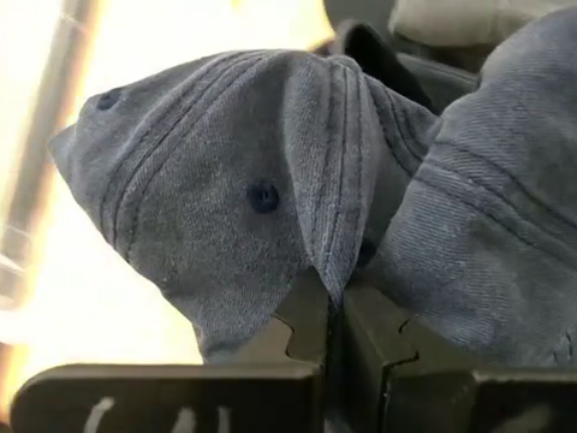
* **the spot at pixel <349, 181> distance to camera (mm):** 97
* **larger camera distance the spot at pixel <247, 356> or the spot at pixel <539, 243>:** spot at pixel <539, 243>
* **measured depth of the spot at pixel <207, 88> (mm):** 108
